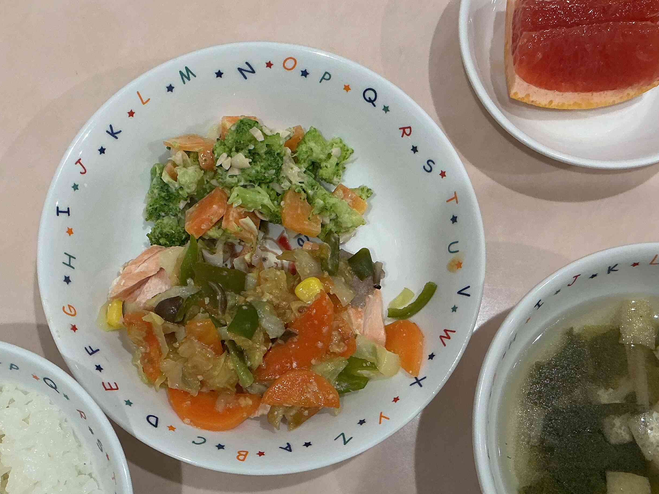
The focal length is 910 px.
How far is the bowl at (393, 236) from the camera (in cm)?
30.8
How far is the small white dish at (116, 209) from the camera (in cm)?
30.8
